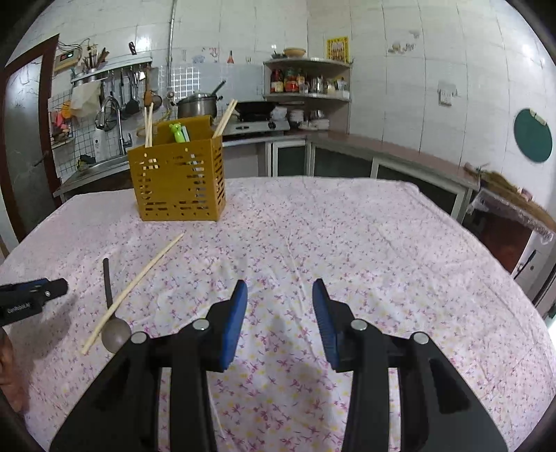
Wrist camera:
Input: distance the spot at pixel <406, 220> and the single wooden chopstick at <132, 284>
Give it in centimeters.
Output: 43.3 centimeters
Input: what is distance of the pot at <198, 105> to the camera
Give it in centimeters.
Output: 100.5 centimeters
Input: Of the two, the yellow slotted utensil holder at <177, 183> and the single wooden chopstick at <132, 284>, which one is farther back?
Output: the yellow slotted utensil holder
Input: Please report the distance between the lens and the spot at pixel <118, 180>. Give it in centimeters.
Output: 81.6 centimeters
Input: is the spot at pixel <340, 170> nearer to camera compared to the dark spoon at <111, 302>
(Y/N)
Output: N
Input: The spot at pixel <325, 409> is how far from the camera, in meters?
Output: 0.107 meters
